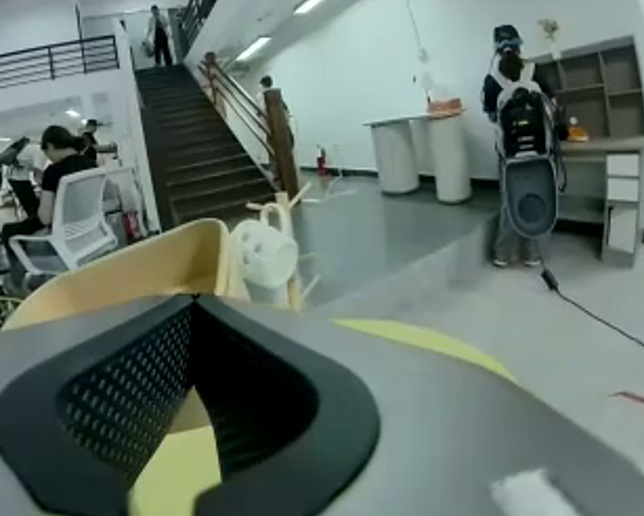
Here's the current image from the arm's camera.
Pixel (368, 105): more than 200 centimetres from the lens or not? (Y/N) Y
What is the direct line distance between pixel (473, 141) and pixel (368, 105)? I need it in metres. 1.370 metres
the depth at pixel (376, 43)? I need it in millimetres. 3054 millimetres
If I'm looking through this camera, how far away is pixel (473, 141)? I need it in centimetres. 277.3 centimetres
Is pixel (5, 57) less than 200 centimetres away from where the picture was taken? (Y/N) N
